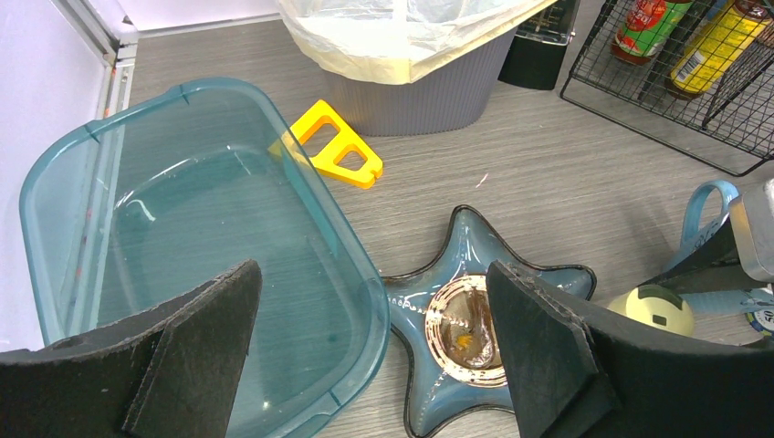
Input: To grab the translucent teal tub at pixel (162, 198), do I steer left or right?
Output: Left
Input: To grab the star-shaped dish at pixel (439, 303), do I steer left or right?
Output: Right
Input: To grab the ribbed grey bin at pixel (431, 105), do I steer left or right?
Output: Right
Input: Guess how far the ribbed grey bin is from the lens.
Output: Roughly 43.6cm
Input: how far in front of the tool tip is the star-shaped dish, along the approach
Output: Roughly 10.3cm
Input: Along the approach axis only, how far from the fingertips to the translucent teal tub?
Output: Roughly 23.2cm
